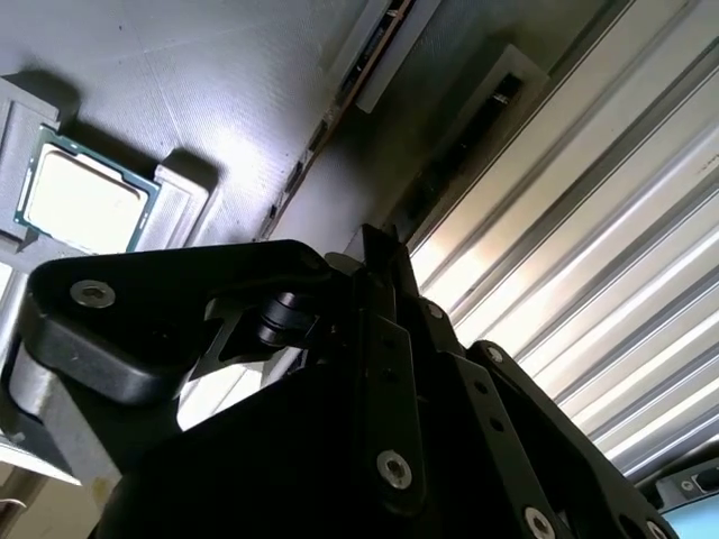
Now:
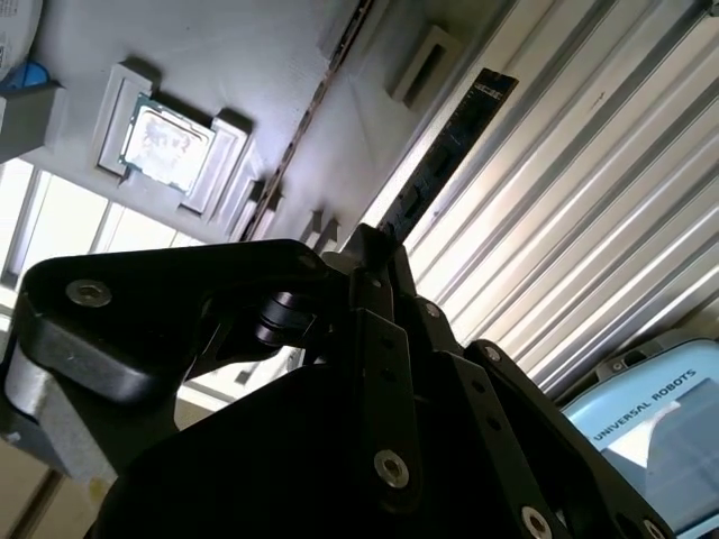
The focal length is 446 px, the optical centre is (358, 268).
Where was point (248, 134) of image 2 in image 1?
[211, 190]
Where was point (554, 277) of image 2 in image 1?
[616, 377]
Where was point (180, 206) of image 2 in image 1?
hidden
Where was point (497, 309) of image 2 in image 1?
hidden
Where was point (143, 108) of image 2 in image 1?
[46, 147]
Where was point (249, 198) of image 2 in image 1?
hidden
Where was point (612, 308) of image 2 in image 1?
[684, 413]
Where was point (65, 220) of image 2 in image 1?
out of view
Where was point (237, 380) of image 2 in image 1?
hidden
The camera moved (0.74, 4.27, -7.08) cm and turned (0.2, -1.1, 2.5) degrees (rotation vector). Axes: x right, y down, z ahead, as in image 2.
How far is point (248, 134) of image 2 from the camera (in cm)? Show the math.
Same point in image 1: (211, 190)
Lens distortion: small
Corrected for the turn = (211, 190) rotated by (-0.2, 1.1, -2.5) degrees = (217, 198)
Disparity in y = 198 - 134 = 64 px
Pixels from centre = 198 - 268 = -70 px
Depth = (focal length · move down - pixels from centre · move ahead) / disparity = (446 · 4.27 - (-70) · (-7.08)) / 64 = (1904.42 - 495.6) / 64 = 1408.82 / 64 = 22.0 cm
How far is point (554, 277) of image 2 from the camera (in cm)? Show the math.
Same point in image 1: (616, 377)
Lens distortion: small
Corrected for the turn = (616, 377) rotated by (-0.2, 1.1, -2.5) degrees = (632, 368)
Disparity in y = 368 - 277 = 91 px
Pixels from centre = 368 - 268 = 100 px
Depth = (focal length · move down - pixels from centre · move ahead) / disparity = (446 · 4.27 - 100 · (-7.08)) / 91 = (1904.42 - (-708)) / 91 = 2612.42 / 91 = 28.7 cm
